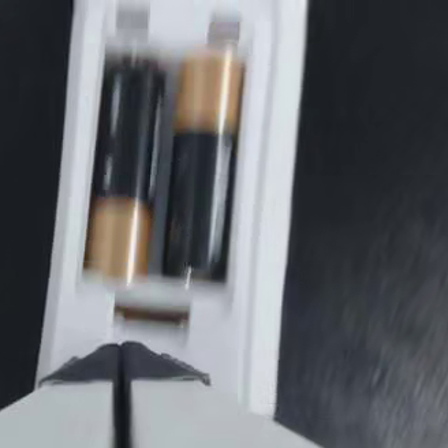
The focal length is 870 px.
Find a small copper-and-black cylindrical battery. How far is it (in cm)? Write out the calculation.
Location: (211, 74)
Edges: (193, 278), (212, 49)
Span in the image = sqrt((212 - 193)**2 + (278 - 49)**2) = 230 px
Actual span ~ 5.0 cm
Depth = focal length * actual span / span in the image = 870 * 5.0 / 230 = 18.9 cm
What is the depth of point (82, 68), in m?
0.189
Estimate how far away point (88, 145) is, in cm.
18.7
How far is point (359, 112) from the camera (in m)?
0.217
